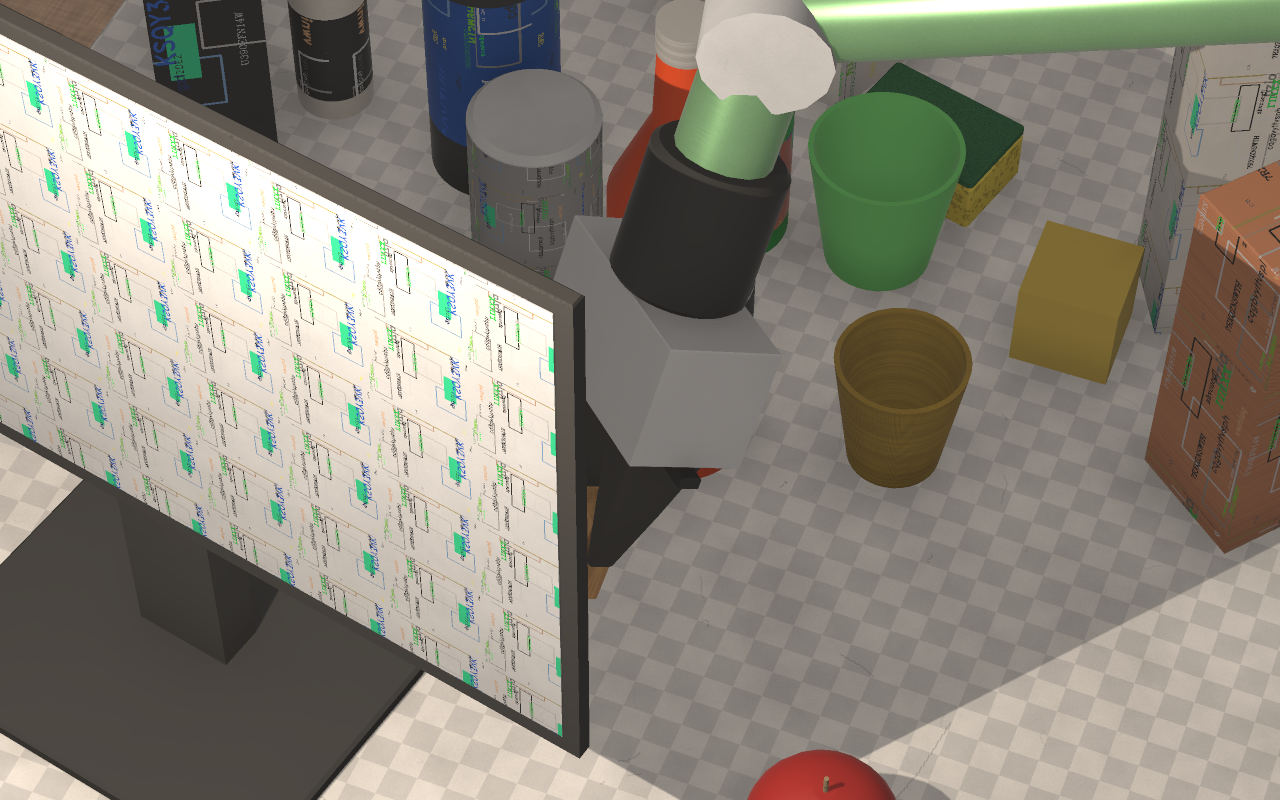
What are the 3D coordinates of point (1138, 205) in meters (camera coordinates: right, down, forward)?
(0.286, -0.112, 1.798)

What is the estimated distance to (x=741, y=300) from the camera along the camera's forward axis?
1394 millimetres

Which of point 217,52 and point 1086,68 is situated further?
point 1086,68

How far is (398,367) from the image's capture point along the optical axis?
4.164 feet

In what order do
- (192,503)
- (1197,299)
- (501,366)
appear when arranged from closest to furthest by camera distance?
(501,366) < (192,503) < (1197,299)

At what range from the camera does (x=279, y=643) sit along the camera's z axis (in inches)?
62.54

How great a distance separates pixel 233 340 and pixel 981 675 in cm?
46.3

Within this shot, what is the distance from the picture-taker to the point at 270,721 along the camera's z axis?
1.559 meters

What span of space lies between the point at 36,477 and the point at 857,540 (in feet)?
1.436

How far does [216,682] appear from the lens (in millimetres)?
1573

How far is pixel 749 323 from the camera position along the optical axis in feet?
4.588

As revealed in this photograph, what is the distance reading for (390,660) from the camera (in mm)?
1582

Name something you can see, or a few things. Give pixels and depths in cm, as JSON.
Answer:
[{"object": "cup", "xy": [884, 167], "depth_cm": 176.8}]

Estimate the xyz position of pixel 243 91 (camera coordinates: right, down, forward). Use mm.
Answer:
(-220, -171, 1738)

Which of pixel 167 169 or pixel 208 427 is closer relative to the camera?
pixel 167 169

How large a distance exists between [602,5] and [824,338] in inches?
11.54

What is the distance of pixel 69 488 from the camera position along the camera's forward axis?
1.663 metres

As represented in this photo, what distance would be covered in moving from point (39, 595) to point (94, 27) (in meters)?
1.676
